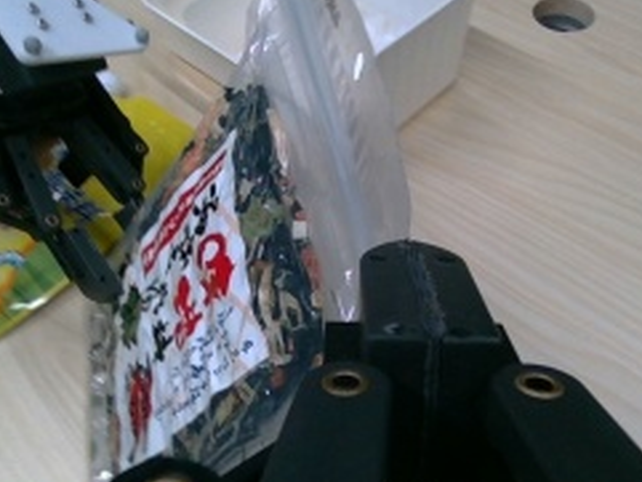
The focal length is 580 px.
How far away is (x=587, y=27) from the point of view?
1.497ft

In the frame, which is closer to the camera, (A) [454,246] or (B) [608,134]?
(A) [454,246]

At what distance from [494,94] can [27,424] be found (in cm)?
36.8

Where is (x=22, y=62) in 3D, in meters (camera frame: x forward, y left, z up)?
(0.261, 0.131, 0.079)

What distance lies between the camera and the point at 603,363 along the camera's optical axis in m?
0.300

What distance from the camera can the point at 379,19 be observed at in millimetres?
457

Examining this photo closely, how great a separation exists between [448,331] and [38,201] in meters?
0.247

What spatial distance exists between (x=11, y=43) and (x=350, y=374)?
0.736 feet

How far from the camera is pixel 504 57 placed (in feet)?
1.460

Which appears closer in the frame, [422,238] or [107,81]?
[422,238]

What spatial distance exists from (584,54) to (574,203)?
151mm

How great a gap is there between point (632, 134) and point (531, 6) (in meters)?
0.158

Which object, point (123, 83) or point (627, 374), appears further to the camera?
point (123, 83)

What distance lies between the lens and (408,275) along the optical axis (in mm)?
102

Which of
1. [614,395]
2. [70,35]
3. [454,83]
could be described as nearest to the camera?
[70,35]

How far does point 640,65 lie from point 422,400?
1.457 feet

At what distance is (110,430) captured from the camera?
0.293 m

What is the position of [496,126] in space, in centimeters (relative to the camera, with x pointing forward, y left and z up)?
(40.5, -12.5, 8.1)

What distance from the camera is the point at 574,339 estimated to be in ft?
1.015

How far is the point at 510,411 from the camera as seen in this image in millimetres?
65

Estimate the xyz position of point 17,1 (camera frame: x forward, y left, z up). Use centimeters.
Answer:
(23.7, 12.1, 9.6)

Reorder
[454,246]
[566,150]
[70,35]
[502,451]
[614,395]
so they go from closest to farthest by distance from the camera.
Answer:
1. [502,451]
2. [70,35]
3. [614,395]
4. [454,246]
5. [566,150]

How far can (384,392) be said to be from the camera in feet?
0.227
